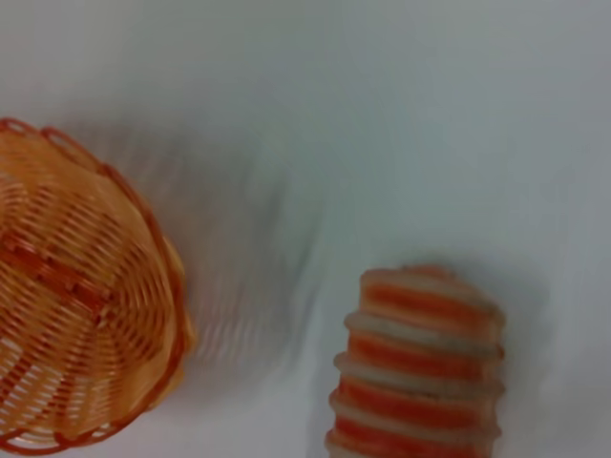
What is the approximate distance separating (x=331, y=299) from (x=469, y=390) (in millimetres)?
73

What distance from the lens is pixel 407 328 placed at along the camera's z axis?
0.209 m

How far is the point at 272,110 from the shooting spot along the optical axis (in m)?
0.275

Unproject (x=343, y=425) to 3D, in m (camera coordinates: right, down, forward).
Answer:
(0.011, 0.071, 0.211)

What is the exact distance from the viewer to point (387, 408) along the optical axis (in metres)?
0.203

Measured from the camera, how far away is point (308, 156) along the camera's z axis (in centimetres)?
26.6

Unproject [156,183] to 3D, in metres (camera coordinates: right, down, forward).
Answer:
(-0.077, -0.023, 0.288)

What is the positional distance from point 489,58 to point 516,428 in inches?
5.95

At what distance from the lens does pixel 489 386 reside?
208 mm

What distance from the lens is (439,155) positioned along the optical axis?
9.76 inches

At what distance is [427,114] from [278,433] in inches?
6.03

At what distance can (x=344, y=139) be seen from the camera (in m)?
0.262

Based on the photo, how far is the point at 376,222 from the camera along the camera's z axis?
25.2 cm

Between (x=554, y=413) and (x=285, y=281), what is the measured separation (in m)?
0.120

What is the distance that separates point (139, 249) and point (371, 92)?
131 millimetres

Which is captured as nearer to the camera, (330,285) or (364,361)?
(364,361)

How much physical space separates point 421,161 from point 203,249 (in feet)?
0.359

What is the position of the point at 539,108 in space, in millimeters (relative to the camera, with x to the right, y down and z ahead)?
(93, -50, 238)

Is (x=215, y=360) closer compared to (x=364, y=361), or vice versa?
(x=364, y=361)

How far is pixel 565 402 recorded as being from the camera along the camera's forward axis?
0.724 ft
